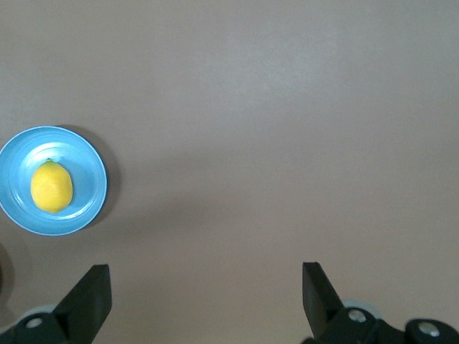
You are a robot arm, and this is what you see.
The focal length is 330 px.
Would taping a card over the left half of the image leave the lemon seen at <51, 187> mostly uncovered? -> no
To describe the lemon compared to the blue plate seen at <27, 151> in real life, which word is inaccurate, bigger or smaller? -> bigger
